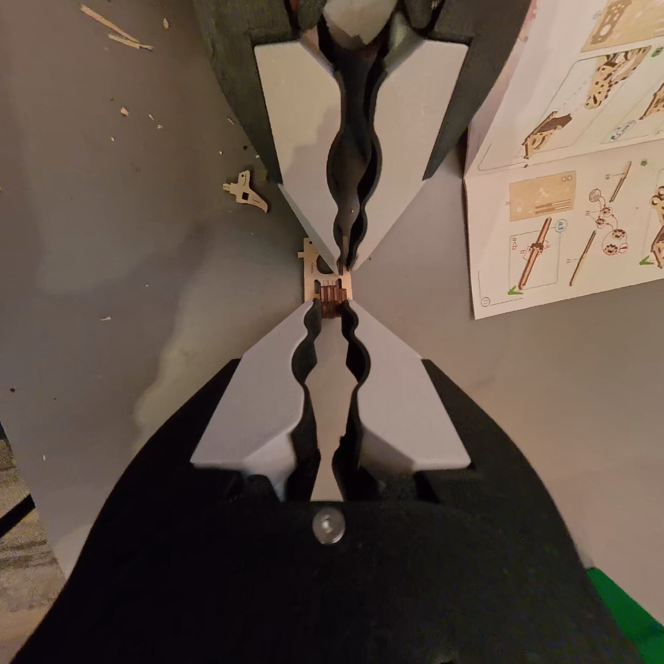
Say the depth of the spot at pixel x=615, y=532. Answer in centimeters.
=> 24.8
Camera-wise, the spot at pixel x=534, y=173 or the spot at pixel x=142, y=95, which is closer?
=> spot at pixel x=142, y=95
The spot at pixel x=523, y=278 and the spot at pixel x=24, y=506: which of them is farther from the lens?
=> spot at pixel x=24, y=506
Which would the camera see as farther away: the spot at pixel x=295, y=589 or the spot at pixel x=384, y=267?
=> spot at pixel x=384, y=267
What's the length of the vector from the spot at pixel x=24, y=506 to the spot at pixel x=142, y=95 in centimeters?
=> 78.3
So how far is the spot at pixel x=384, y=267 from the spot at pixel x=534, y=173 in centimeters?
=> 10.5
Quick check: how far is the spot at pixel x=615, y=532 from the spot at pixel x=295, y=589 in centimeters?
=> 35.8
